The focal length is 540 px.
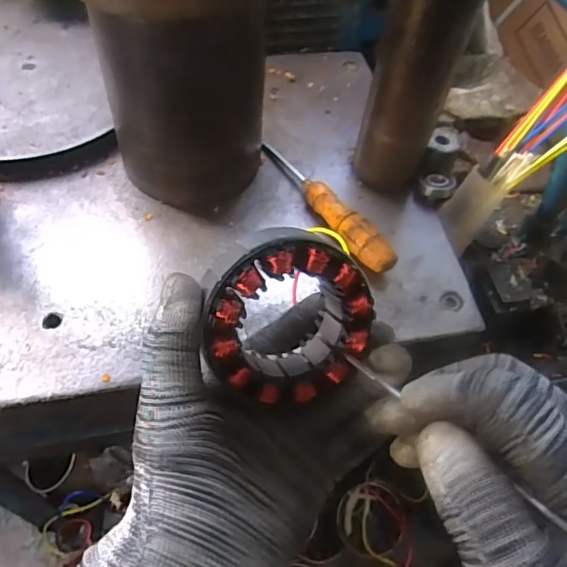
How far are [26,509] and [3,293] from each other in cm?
27.7

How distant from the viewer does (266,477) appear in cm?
25.6

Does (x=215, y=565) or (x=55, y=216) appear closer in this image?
(x=215, y=565)

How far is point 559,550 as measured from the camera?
0.182 meters

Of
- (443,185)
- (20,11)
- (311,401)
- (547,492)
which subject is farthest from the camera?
(20,11)

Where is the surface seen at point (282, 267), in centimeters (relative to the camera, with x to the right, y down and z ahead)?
(-0.1, -0.8, 24.8)

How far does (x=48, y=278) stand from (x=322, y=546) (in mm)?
514

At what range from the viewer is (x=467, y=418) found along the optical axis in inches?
8.07

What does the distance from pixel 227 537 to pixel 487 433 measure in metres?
0.115

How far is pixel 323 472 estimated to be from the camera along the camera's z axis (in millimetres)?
284

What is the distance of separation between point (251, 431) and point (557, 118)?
0.436 meters

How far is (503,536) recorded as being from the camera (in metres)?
0.182

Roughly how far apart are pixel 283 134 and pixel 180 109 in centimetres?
17.0

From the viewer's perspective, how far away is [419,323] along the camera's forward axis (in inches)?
17.39

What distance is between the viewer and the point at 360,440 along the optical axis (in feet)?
0.939

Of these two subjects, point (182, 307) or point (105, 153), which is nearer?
point (182, 307)

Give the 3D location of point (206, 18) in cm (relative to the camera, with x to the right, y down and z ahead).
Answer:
(-4.8, -16.7, 34.0)

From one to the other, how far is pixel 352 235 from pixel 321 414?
208 millimetres

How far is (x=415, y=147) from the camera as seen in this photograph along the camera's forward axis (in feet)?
1.610

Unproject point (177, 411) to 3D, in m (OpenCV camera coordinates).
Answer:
(-0.046, 0.056, 0.233)

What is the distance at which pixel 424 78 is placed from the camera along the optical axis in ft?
1.382

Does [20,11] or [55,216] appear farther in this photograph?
[20,11]

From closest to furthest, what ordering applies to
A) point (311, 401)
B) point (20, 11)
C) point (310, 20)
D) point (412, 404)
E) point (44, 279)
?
point (412, 404) < point (311, 401) < point (44, 279) < point (20, 11) < point (310, 20)
